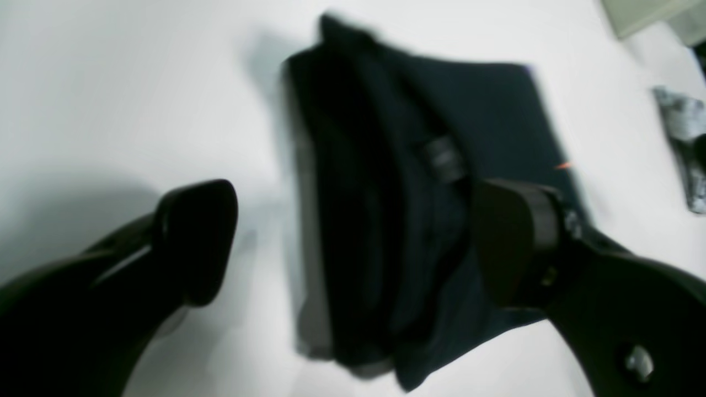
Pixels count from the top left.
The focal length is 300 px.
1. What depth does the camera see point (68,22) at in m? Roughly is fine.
0.14
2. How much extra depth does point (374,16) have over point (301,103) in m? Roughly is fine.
0.05
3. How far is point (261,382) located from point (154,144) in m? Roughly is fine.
0.12
